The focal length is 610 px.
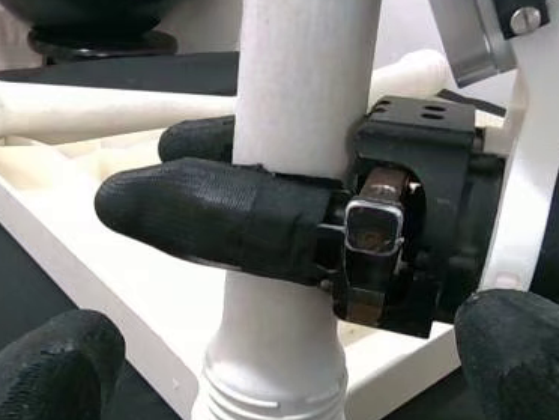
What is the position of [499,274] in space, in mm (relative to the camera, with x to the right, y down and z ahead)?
(46, 14, 130)

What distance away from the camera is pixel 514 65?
127 mm

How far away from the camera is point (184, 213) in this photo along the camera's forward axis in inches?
5.52

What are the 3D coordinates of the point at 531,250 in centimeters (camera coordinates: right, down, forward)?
(5.2, 0.9, 12.9)

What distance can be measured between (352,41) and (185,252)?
0.062 m

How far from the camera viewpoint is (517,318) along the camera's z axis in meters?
0.087

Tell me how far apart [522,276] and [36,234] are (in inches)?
10.37

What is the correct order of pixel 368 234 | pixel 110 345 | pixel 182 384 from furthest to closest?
pixel 182 384 > pixel 368 234 > pixel 110 345

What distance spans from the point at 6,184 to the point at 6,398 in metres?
0.311

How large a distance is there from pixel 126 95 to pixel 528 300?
397 mm

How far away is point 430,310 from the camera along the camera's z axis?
140 mm

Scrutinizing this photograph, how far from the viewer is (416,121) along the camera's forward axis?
0.148 m

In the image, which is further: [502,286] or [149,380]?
[149,380]

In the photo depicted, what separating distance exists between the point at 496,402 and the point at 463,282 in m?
0.053

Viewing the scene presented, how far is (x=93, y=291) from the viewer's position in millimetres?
276

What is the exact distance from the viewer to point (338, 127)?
0.149 meters

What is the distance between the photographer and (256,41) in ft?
0.486

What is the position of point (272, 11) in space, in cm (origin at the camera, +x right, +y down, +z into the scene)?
(-0.2, -4.5, 14.4)

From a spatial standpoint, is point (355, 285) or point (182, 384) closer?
point (355, 285)

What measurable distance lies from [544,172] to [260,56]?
6.8 cm

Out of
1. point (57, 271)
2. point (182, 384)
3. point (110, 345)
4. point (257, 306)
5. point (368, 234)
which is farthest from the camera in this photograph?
point (57, 271)

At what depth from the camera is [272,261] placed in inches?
5.51

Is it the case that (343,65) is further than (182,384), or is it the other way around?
(182,384)
